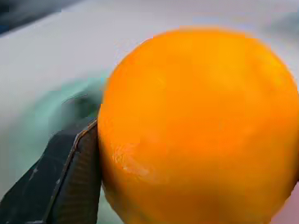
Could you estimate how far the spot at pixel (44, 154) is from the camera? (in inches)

Approx. 3 inches

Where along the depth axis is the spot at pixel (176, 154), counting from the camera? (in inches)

Approx. 3 inches

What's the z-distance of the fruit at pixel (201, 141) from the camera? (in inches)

Approx. 3 inches

